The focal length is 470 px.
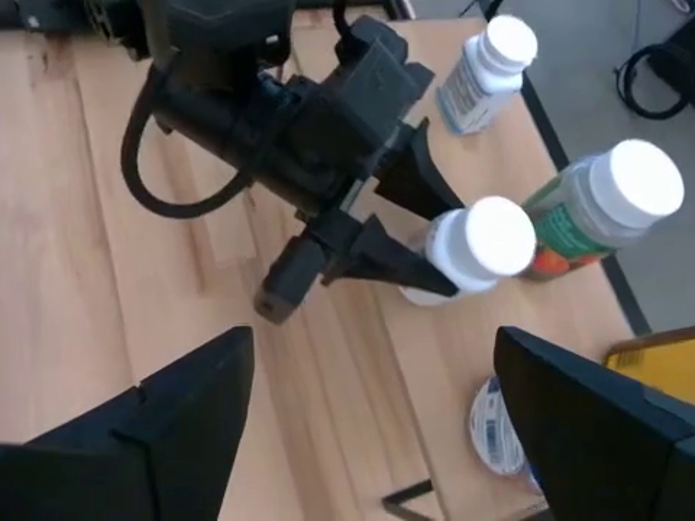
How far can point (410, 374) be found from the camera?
320 millimetres

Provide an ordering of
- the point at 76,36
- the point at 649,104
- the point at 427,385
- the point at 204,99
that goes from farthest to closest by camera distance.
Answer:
the point at 649,104
the point at 76,36
the point at 427,385
the point at 204,99

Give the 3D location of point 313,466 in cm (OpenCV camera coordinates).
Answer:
(-3.1, 18.6, 42.2)

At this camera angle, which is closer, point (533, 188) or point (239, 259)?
point (533, 188)

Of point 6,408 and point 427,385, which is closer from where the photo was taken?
point 427,385

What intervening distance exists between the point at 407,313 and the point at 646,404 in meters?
0.265

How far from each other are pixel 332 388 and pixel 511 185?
24.5 cm

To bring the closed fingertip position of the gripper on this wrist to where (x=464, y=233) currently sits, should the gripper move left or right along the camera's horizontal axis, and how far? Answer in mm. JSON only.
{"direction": "right", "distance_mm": 53}

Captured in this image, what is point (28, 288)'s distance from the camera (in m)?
0.412

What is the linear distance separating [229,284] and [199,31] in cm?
29.9

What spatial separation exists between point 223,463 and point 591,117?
2.070 metres

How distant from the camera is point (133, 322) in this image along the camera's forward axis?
0.425 metres

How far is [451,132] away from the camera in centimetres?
39.7

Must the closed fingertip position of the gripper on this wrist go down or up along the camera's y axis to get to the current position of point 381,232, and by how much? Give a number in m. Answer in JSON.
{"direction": "up", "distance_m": 0.034}

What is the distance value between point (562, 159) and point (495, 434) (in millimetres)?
1666

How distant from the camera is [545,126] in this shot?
1753 millimetres

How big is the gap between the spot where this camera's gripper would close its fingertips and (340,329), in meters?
0.366

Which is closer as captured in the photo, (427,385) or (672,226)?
(427,385)

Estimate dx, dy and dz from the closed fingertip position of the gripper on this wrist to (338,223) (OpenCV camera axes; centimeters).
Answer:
(-1.3, -3.9, 13.9)

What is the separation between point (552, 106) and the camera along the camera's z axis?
70.64 inches

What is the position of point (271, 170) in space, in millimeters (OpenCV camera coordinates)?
(-42, -50, 258)

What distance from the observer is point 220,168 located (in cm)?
49.6

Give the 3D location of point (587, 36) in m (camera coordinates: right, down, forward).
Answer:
(0.998, -0.932, 1.978)

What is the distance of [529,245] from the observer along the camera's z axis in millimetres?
253

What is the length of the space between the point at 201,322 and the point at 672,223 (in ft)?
6.203

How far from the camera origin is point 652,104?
6.274 feet

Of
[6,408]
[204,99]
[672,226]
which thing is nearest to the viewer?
[204,99]
